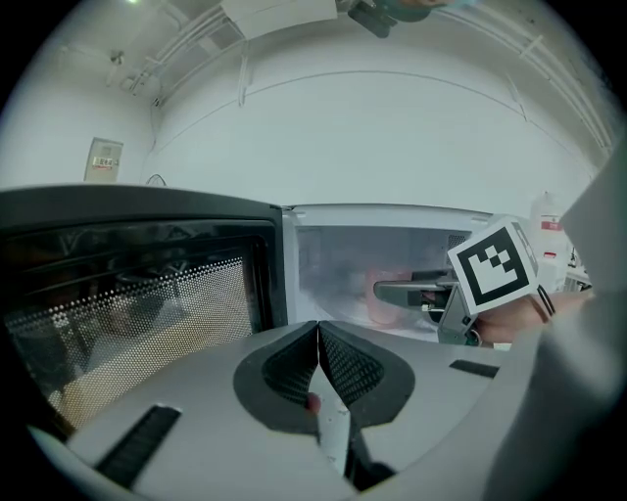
The depth gap between the surface at (x=213, y=210) and the farther surface at (x=271, y=219) is 0.073m.
Comparing the surface at (x=245, y=355) with the surface at (x=202, y=249), the object at greater depth is the surface at (x=202, y=249).
The surface at (x=339, y=339) appears at a camera distance of 0.080m.
Taking depth into account, the surface at (x=245, y=355) and the surface at (x=271, y=219) are 0.149m apart.
The distance of the surface at (x=444, y=222) from the surface at (x=215, y=236) is about 0.272m.
Checking the surface at (x=444, y=222) against the surface at (x=215, y=236), the farther from the camera turns out to be the surface at (x=444, y=222).
